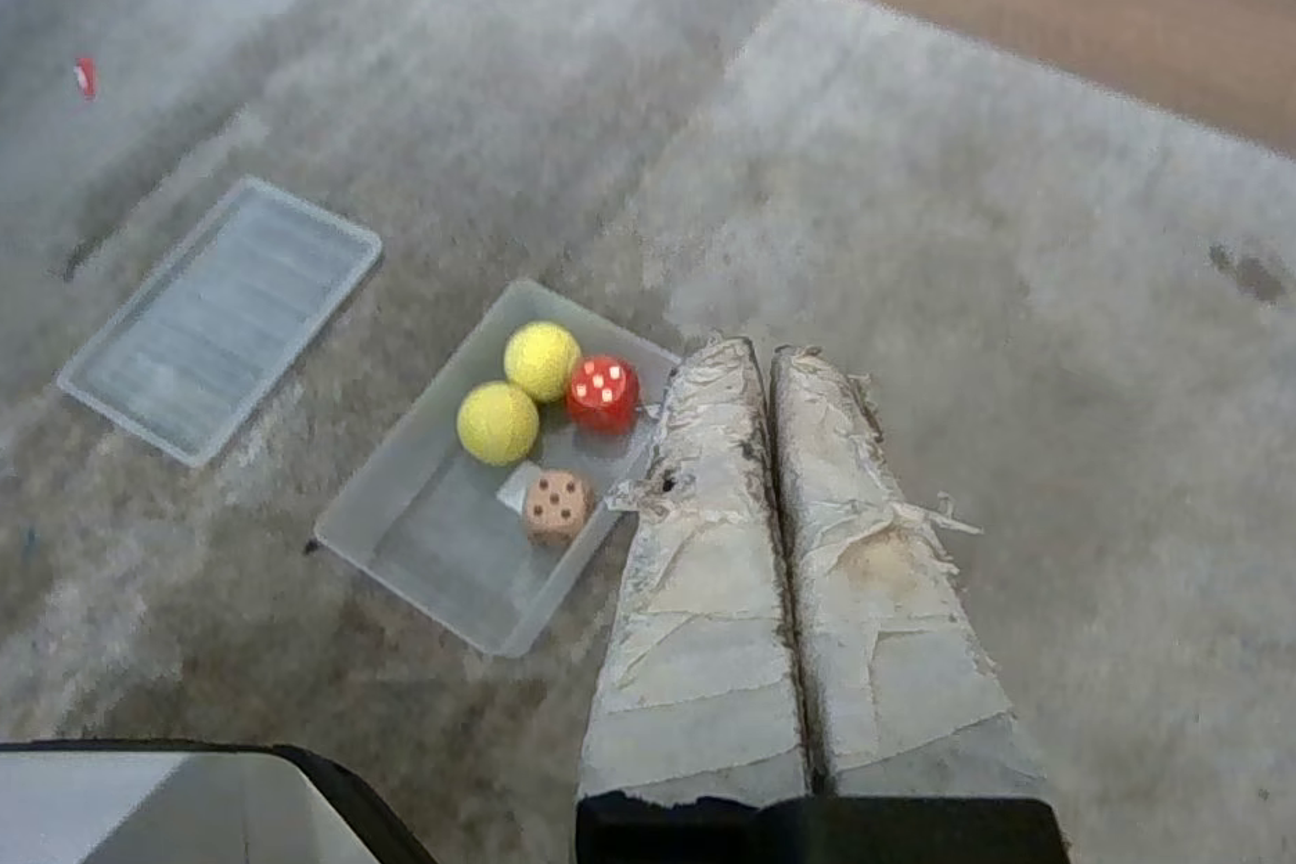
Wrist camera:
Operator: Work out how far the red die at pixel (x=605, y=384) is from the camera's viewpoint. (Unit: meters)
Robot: 0.725
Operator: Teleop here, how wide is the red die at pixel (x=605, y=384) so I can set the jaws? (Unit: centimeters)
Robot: 5.8
